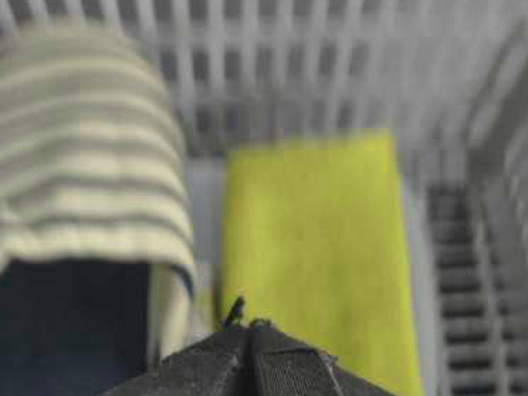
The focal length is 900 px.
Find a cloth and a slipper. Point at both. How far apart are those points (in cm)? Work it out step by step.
Cloth: at (318, 251), depth ≈ 37.6 cm
Slipper: at (57, 182), depth ≈ 35.6 cm
Difference in the image plane ≈ 10.7 cm
Depth difference = 37.6 - 35.6 = 2.0 cm
Total distance = √(difference in the image plane² + depth difference²) = √(10.7² + 2.0²) = 10.9 cm
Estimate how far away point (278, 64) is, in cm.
44.4
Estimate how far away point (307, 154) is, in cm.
39.2
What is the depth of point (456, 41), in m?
0.439
